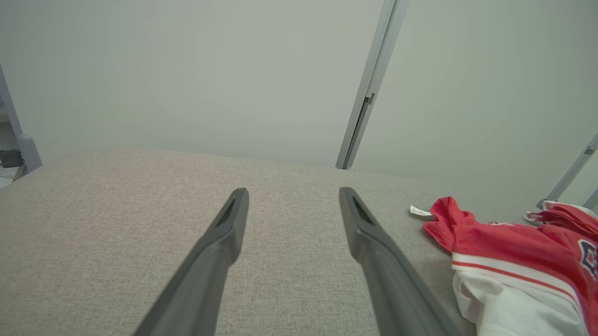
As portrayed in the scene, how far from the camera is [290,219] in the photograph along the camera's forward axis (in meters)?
0.30

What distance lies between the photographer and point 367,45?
0.64m

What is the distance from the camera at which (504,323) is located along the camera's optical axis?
0.17 metres

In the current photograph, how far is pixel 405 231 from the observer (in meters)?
0.32

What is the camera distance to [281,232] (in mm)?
278

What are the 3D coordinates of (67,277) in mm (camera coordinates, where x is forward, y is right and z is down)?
(185, -203, 88)

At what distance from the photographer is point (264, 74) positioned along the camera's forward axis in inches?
25.31

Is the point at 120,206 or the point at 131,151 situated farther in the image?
the point at 131,151

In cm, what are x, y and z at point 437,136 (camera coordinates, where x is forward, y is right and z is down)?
(81.1, 48.9, -14.5)

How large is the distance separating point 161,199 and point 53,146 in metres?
0.69

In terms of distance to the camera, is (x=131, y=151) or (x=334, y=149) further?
(x=334, y=149)

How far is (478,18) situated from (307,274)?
86.4 centimetres

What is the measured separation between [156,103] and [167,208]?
498mm

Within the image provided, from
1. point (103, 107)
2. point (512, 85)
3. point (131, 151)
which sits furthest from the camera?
point (512, 85)

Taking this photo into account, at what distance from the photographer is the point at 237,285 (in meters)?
0.21

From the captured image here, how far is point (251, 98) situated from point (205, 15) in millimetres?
227

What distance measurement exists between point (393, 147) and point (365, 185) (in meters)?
0.45

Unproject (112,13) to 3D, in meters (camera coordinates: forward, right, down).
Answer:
(0.522, -0.461, -0.399)

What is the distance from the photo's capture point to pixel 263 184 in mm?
371

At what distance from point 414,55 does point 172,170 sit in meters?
0.72

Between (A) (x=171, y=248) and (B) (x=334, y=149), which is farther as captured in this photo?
(B) (x=334, y=149)

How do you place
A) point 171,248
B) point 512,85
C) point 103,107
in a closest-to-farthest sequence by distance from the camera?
1. point 171,248
2. point 103,107
3. point 512,85

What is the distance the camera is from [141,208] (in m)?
0.27
